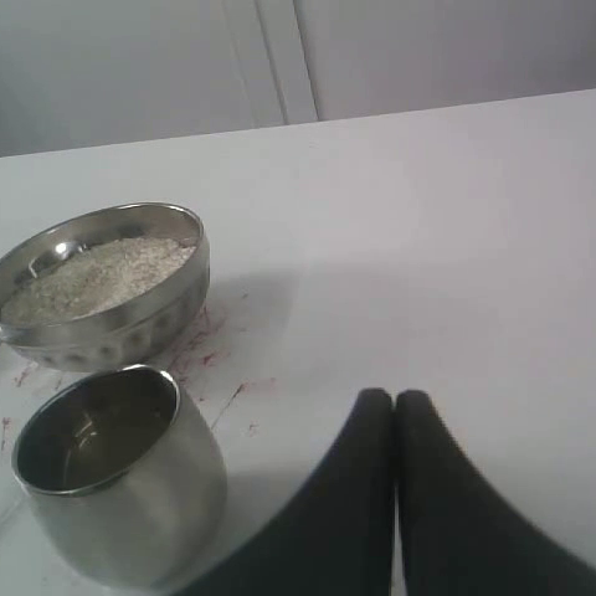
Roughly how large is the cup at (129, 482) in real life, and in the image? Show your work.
Actual size ≈ 8.9 cm
Edge pixels: (67, 389), (183, 562)
Size in pixels = √((183 - 67)² + (562 - 389)²) = 208 px
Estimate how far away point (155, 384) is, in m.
0.27
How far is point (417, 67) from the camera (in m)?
1.13
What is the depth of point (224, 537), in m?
0.28
